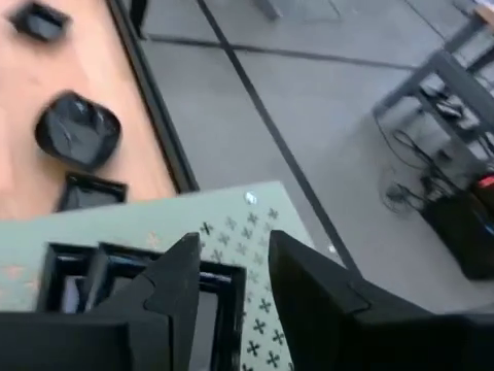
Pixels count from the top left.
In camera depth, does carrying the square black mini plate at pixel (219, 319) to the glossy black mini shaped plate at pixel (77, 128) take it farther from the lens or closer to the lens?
farther

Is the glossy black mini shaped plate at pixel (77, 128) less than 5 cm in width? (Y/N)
N

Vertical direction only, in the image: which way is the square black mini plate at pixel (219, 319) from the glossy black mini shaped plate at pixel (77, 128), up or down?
down

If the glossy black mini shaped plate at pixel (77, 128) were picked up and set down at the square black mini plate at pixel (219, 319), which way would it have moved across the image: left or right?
right

